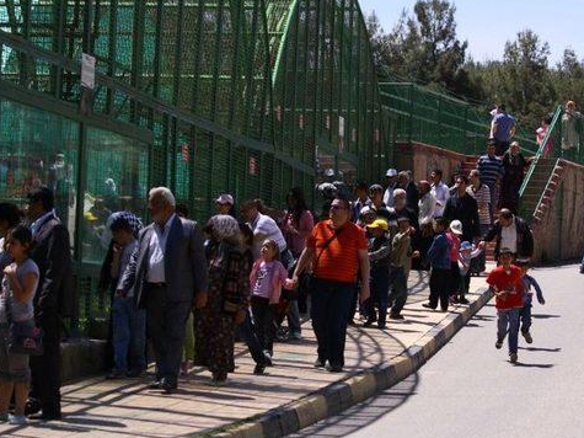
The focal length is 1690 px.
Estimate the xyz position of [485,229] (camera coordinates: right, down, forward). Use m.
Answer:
(3.76, 0.20, 32.99)

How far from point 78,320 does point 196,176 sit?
436 centimetres

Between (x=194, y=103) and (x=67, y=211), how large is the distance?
4.75 m

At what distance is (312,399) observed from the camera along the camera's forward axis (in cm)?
1438

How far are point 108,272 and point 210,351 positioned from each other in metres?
1.22

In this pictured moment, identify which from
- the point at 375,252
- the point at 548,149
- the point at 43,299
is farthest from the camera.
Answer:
the point at 548,149

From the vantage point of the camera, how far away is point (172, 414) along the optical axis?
1303 centimetres

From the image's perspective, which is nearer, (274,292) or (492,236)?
(274,292)

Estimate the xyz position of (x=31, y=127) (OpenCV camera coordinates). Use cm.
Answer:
(-228, -80, 1481)

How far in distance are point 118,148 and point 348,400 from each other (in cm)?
383

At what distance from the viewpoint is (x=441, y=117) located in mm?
40113

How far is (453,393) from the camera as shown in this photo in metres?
16.3

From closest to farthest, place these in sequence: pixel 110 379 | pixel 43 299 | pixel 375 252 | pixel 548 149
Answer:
pixel 43 299 < pixel 110 379 < pixel 375 252 < pixel 548 149

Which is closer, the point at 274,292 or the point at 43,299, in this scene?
the point at 43,299

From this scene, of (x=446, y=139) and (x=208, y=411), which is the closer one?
(x=208, y=411)

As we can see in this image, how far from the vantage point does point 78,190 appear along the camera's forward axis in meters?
16.1

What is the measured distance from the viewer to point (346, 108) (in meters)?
31.3

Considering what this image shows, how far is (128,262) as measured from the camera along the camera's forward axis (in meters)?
15.3

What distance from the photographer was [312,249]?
17249 millimetres

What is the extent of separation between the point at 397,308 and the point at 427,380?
546cm

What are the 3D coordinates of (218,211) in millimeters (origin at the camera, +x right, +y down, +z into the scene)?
(-907, -98, 20832)

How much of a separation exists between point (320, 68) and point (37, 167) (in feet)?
47.4

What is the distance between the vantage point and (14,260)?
40.4 ft
